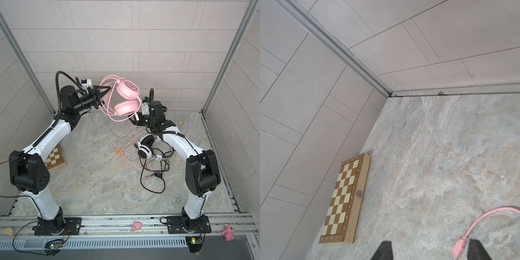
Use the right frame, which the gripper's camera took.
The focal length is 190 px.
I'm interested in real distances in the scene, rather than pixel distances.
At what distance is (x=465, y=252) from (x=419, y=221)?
119 millimetres

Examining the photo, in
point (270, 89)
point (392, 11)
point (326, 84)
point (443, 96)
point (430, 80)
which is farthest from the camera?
point (326, 84)

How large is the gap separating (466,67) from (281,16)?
53.5cm

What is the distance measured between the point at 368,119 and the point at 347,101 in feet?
0.316

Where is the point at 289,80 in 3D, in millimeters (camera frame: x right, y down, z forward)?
(-287, -135, 657)

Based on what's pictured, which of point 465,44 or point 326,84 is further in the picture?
point 326,84

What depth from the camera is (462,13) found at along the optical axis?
339 millimetres

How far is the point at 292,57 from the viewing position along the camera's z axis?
0.655 m

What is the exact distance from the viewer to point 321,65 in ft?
2.275

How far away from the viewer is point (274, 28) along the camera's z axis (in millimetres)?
627

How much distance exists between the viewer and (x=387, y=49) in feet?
1.877

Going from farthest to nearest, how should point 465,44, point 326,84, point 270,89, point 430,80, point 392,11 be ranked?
point 326,84 → point 270,89 → point 430,80 → point 392,11 → point 465,44

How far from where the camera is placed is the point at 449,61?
0.465 m

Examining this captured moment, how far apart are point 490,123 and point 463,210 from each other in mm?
175

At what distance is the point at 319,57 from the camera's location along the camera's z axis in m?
0.689

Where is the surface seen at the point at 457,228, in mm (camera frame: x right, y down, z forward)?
(123, 167, 319)

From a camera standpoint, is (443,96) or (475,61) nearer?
(475,61)

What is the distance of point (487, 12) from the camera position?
31.0 centimetres

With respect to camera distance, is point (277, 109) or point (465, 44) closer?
point (465, 44)

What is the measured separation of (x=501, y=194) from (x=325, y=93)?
61.5 cm

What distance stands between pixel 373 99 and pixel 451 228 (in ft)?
1.870

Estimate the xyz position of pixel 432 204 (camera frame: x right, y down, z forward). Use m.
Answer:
(0.089, 0.147, 0.385)

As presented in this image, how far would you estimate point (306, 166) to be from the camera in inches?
27.41
